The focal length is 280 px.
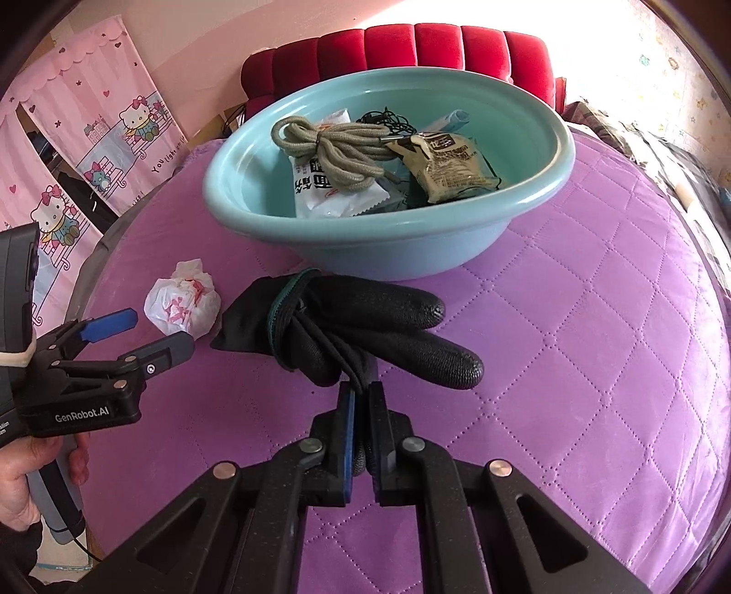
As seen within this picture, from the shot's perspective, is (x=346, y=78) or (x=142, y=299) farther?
(x=142, y=299)

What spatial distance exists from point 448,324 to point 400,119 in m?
0.173

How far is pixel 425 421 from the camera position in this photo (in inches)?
5.97

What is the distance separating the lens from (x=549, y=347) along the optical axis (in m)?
0.150

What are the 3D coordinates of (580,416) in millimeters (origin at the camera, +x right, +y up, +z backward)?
(133, -60, -123)

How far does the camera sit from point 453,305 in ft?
0.594

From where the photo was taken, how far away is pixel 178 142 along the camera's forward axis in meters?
1.085

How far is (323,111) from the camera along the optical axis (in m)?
0.237

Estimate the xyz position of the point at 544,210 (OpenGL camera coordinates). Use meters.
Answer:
(0.164, 0.095, -0.199)

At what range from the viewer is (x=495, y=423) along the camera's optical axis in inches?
5.50

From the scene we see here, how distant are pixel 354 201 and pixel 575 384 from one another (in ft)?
0.614

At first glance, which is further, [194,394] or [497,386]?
[194,394]

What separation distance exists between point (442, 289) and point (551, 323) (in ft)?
0.268

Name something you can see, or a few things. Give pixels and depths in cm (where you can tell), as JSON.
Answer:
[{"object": "white snack packet", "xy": [329, 192], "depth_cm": 18.2}, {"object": "black gloves", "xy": [346, 329], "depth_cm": 12.7}, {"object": "tan snack packet", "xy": [447, 169], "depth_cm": 16.8}, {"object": "teal basin", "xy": [389, 246]}, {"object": "purple quilted bedspread", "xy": [594, 365], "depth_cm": 13.4}, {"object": "coiled beige rope", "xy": [333, 146]}]

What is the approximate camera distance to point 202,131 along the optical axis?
37.13 inches

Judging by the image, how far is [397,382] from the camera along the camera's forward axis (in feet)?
0.546

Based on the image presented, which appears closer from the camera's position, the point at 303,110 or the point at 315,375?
the point at 315,375

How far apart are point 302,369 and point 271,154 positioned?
207 millimetres
